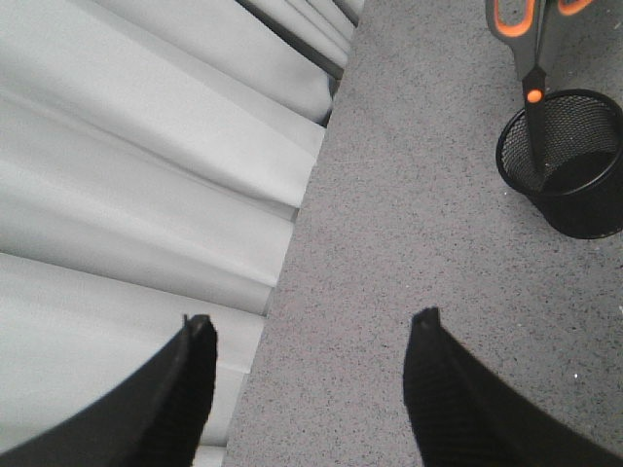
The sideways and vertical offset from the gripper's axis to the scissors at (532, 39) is 0.146 m to the right and 0.068 m up.
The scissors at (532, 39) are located 0.283 m from the end effector's fingertips.
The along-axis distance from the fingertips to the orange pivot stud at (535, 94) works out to 0.248 m.
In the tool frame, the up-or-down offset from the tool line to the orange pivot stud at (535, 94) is 0.031 m up.
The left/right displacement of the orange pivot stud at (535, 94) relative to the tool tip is 0.161 m to the right.
